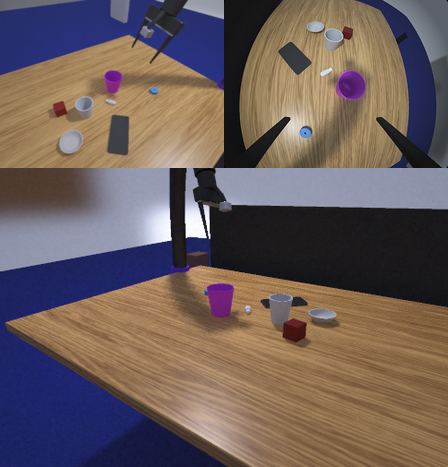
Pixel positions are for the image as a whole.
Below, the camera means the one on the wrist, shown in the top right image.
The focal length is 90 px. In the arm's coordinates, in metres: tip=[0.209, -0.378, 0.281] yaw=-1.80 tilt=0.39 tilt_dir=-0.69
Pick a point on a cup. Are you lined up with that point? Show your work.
Cup: at (350, 85)
Spot straight below the gripper: (322, 107)
Offset right in the picture ≈ 0.103 m
Offset up in the picture ≈ 0.078 m
Picture right, in the arm's axes = (cos(yaw), sin(yaw)) = (cos(-1.80), sin(-1.80)) = (-0.227, -0.974)
Picture up, in the arm's axes = (-sin(yaw), cos(yaw)) = (0.974, -0.227)
Move = offset right * picture right + offset up * picture up = 0.103 * (-0.227, -0.974) + 0.078 * (0.974, -0.227) = (0.053, -0.118) m
Target = tip + move = (0.209, -0.378) + (0.053, -0.118) = (0.262, -0.496) m
Length of the move = sqrt(0.053^2 + (-0.118)^2) = 0.129 m
Lined up (within 0.02 m)? 0.129 >= 0.02, so no
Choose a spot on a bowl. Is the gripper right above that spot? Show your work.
Bowl: at (315, 26)
Spot straight below the gripper: (322, 107)
Offset right in the picture ≈ -0.054 m
Offset up in the picture ≈ 0.367 m
Picture right, in the arm's axes = (cos(yaw), sin(yaw)) = (cos(-1.80), sin(-1.80)) = (-0.227, -0.974)
Picture up, in the arm's axes = (-sin(yaw), cos(yaw)) = (0.974, -0.227)
Move = offset right * picture right + offset up * picture up = -0.054 * (-0.227, -0.974) + 0.367 * (0.974, -0.227) = (0.370, -0.031) m
Target = tip + move = (0.209, -0.378) + (0.370, -0.031) = (0.579, -0.409) m
Length of the move = sqrt(0.370^2 + (-0.031)^2) = 0.371 m
Lined up (within 0.02 m)? 0.371 >= 0.02, so no
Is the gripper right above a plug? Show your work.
Plug: at (325, 72)
Spot straight below the gripper: (322, 107)
Offset right in the picture ≈ 0.010 m
Offset up in the picture ≈ 0.125 m
Picture right, in the arm's axes = (cos(yaw), sin(yaw)) = (cos(-1.80), sin(-1.80)) = (-0.227, -0.974)
Picture up, in the arm's axes = (-sin(yaw), cos(yaw)) = (0.974, -0.227)
Move = offset right * picture right + offset up * picture up = 0.010 * (-0.227, -0.974) + 0.125 * (0.974, -0.227) = (0.119, -0.038) m
Target = tip + move = (0.209, -0.378) + (0.119, -0.038) = (0.328, -0.416) m
Length of the move = sqrt(0.119^2 + (-0.038)^2) = 0.125 m
Lined up (within 0.02 m)? 0.125 >= 0.02, so no
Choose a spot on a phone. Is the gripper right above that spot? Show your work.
Phone: at (294, 58)
Spot straight below the gripper: (322, 107)
Offset right in the picture ≈ -0.116 m
Offset up in the picture ≈ 0.178 m
Picture right, in the arm's axes = (cos(yaw), sin(yaw)) = (cos(-1.80), sin(-1.80)) = (-0.227, -0.974)
Picture up, in the arm's axes = (-sin(yaw), cos(yaw)) = (0.974, -0.227)
Move = offset right * picture right + offset up * picture up = -0.116 * (-0.227, -0.974) + 0.178 * (0.974, -0.227) = (0.200, 0.073) m
Target = tip + move = (0.209, -0.378) + (0.200, 0.073) = (0.409, -0.305) m
Length of the move = sqrt(0.200^2 + 0.073^2) = 0.213 m
Lined up (within 0.02 m)? 0.213 >= 0.02, so no
